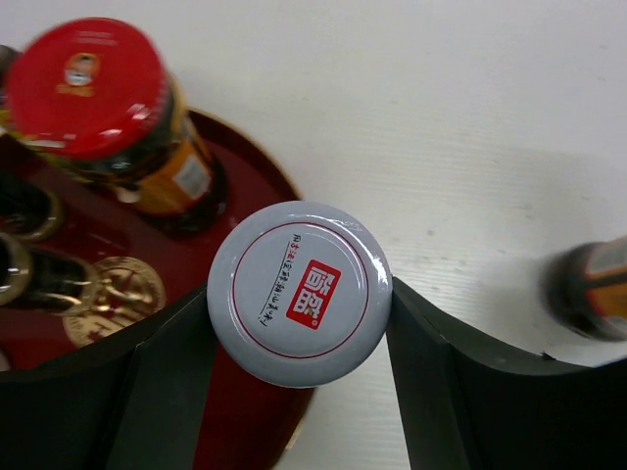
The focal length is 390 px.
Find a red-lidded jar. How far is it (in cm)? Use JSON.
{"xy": [94, 100], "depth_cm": 15.4}
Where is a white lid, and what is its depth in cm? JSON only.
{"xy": [299, 286], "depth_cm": 12.9}
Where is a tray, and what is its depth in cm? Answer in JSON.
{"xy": [253, 416], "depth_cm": 24.8}
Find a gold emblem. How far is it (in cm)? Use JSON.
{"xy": [131, 293], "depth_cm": 26.8}
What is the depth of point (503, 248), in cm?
27.8
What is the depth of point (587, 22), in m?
0.329
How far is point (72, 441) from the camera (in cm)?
6.0
